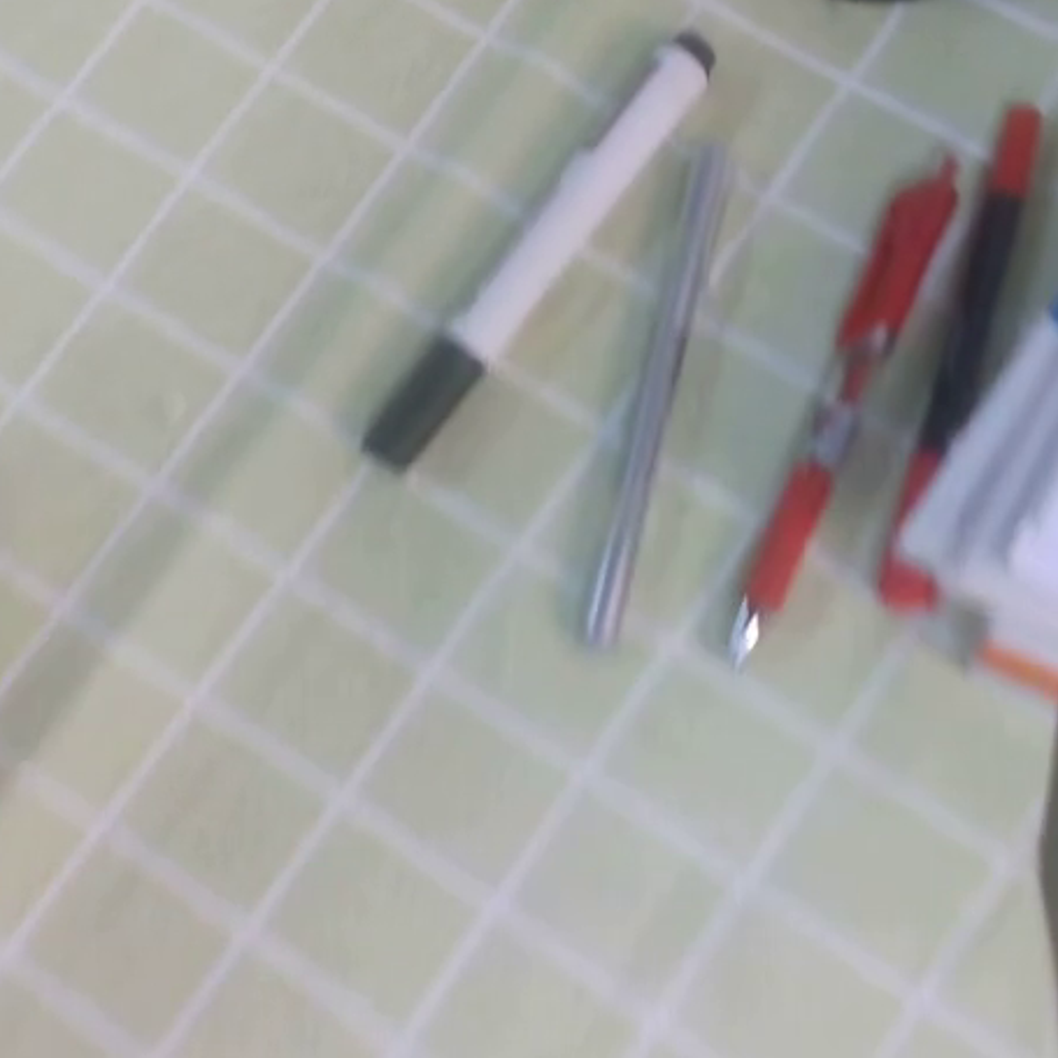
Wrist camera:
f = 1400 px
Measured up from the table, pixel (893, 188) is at 0 cm.
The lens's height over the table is 36 cm.
